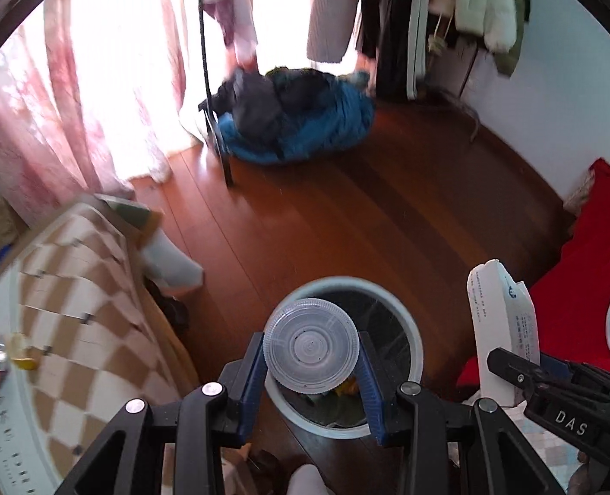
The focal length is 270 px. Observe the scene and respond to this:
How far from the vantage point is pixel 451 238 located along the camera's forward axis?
0.824 meters

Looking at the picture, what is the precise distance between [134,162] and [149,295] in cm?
70.3

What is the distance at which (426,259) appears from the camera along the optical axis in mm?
771

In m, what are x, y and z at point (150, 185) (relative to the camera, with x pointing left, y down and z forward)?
(0.611, -0.258, 0.913)

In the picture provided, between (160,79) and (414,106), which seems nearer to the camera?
(160,79)

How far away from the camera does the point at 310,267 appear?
0.741 metres

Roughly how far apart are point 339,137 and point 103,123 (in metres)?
0.818

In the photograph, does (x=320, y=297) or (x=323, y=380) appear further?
(x=320, y=297)

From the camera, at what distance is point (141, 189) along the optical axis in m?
0.905

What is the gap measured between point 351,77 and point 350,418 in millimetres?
1025

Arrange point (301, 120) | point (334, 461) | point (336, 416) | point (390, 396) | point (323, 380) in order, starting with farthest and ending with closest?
point (301, 120), point (334, 461), point (336, 416), point (323, 380), point (390, 396)

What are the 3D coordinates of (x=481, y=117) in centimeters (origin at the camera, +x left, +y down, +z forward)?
(-108.6, -84.1, 123.6)

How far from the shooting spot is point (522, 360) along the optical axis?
118 mm

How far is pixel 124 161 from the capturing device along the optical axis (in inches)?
30.98

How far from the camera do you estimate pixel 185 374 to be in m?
0.336

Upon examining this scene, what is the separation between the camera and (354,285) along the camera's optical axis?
1.372 ft

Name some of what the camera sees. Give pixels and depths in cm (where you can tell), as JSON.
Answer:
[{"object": "banana peel", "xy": [23, 352]}, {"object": "small clear plastic cup", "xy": [311, 350]}, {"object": "white trash bin", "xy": [409, 327], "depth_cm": 38.1}, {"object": "red cloth", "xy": [576, 279]}, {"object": "toothpaste box", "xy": [504, 314], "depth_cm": 14.6}, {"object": "checkered table", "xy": [71, 305]}]

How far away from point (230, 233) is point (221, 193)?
0.187 m
